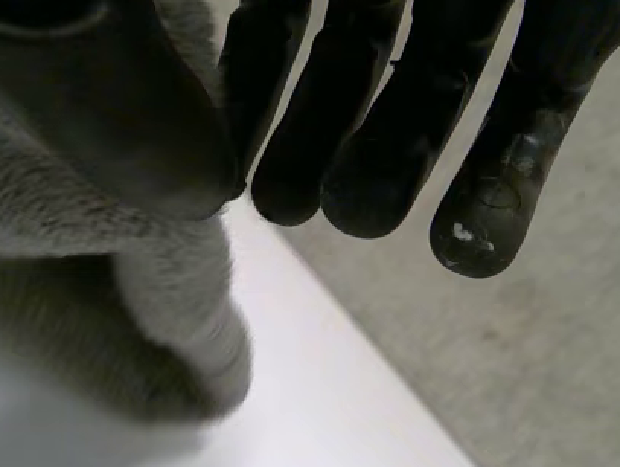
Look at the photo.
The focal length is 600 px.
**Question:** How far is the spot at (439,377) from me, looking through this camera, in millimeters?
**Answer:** 657 mm, roughly.

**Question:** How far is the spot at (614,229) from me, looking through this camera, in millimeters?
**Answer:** 591 mm, roughly.

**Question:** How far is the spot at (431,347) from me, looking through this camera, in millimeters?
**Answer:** 656 mm, roughly.

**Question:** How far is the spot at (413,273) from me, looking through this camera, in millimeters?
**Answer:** 655 mm, roughly.

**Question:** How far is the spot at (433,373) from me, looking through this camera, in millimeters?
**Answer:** 658 mm, roughly.

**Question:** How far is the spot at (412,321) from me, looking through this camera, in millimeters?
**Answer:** 661 mm, roughly.

